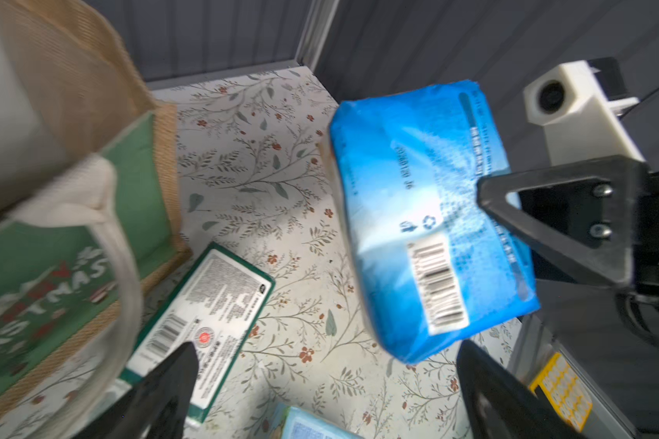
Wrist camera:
Q: left or right to line up w/ the bright blue tissue pack @ (443, 268)?
A: right
Q: left or right to line up w/ the bag @ (56, 102)?
A: left
Q: Hand frame: the bag @ (56, 102)'s up/down offset from the tool axis (mm)? Positive means up.
A: 63
Q: What's the remaining forward stroke to the bright blue tissue pack @ (443, 268) (mm)?
A: 44
Q: How much does the wrist need to advance for the fingertips to be even with the bag @ (56, 102) (mm)?
A: 163
